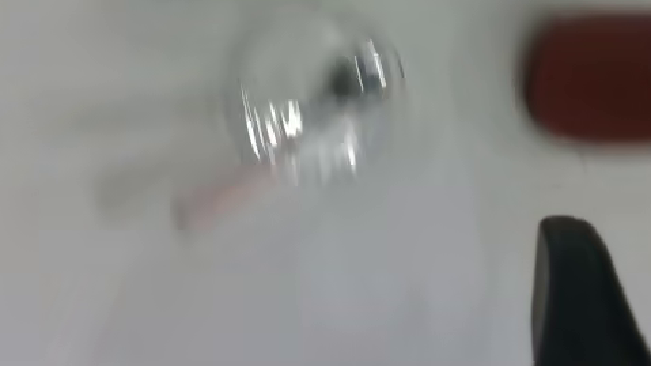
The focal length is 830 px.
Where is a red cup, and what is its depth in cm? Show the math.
Pixel: (612, 76)
Edge pixels: (626, 11), (626, 143)
Size in the image = 143 - 11 = 132 px
True size ≈ 7.3 cm
Depth = focal length * true size / size in the image = 830 * 7.3 / 132 = 45.9 cm
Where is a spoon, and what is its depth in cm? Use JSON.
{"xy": [362, 80], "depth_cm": 40.5}
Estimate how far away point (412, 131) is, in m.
0.43
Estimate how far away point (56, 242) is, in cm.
30.7
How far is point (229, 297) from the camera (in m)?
0.36
